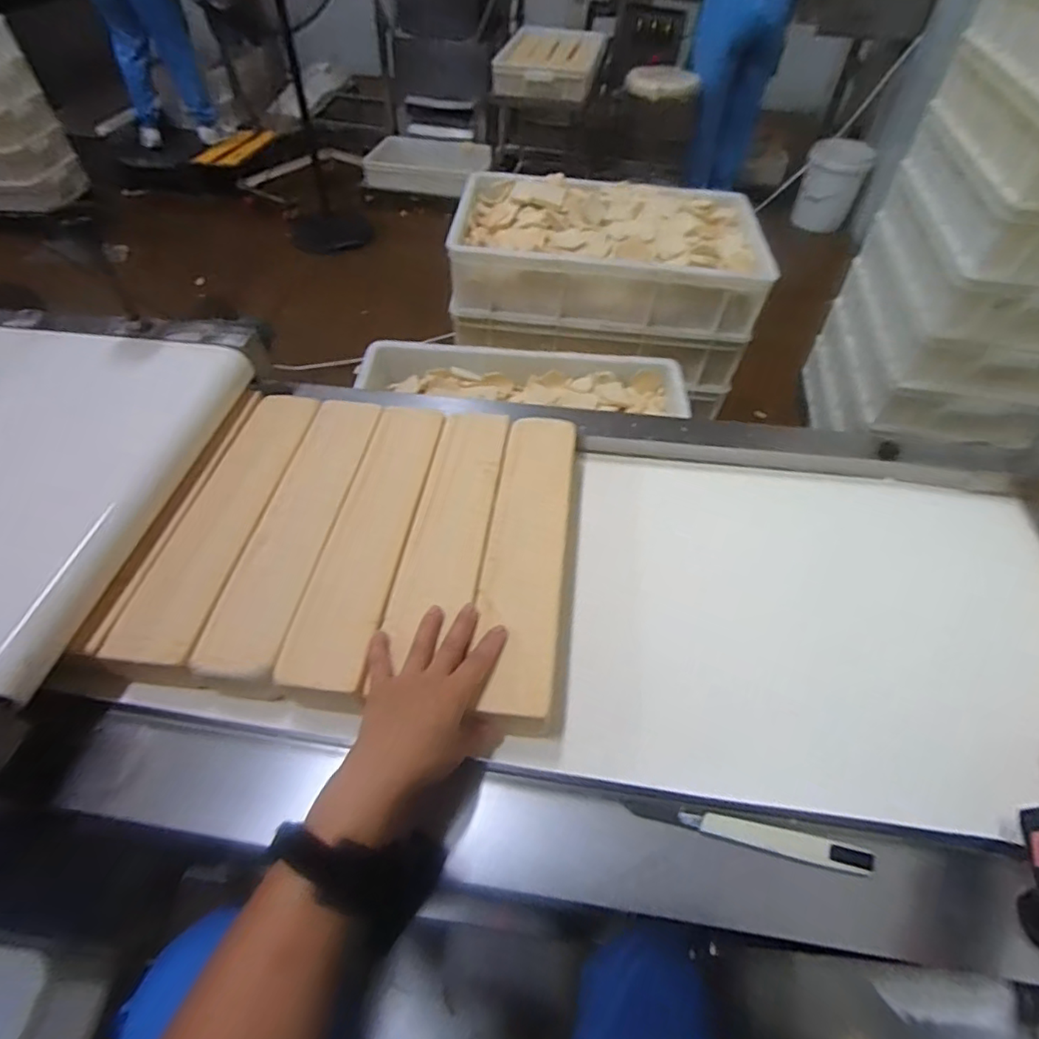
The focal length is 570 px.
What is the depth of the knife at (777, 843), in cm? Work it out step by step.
Edges: (677, 815), (875, 865)
True size across the view ≈ 15.9 cm
Size in the image = √((875 − 677)² + (865 − 815)²) = 204 px
Depth = focal length × true size ÷ size in the image = 570 × 15.9 ÷ 204 = 44.4 cm
